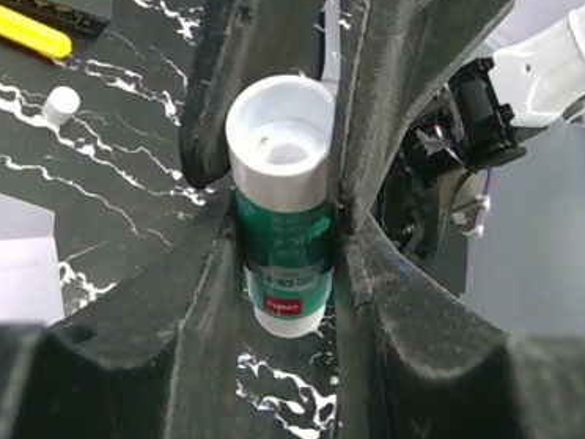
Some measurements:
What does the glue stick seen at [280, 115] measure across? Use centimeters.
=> 1.5 cm
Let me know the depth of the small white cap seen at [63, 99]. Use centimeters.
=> 46.2 cm
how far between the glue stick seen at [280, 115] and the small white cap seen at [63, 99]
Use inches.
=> 15.2 in
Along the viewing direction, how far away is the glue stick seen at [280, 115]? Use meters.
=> 0.110 m
